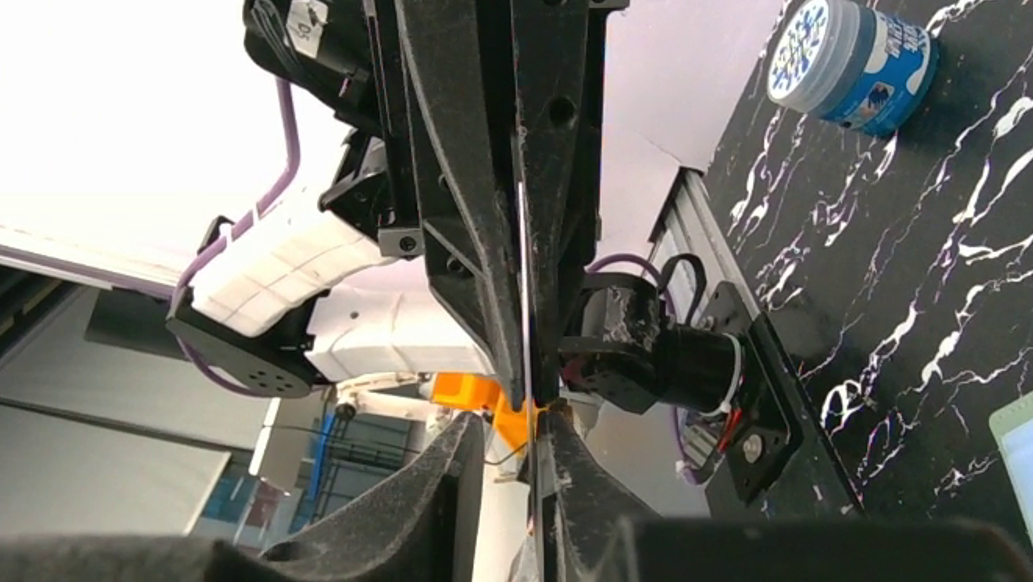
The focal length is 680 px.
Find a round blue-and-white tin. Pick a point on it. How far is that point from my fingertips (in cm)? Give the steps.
Where the fingertips would meet: pixel (504, 424), depth ≈ 14.9 cm
Round blue-and-white tin: pixel (854, 61), depth ≈ 37.3 cm
Forward = object depth - fingertip depth = 37.3 - 14.9 = 22.4 cm
Right of the fingertips ≈ 18.2 cm
Down from the fingertips ≈ -17.4 cm
Straight-line distance = sqrt(forward^2 + right^2 + down^2) = sqrt(22.4^2 + 18.2^2 + (-17.4)^2) = 33.7 cm
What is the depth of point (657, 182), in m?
0.759
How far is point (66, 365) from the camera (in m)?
3.462
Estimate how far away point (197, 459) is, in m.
3.400
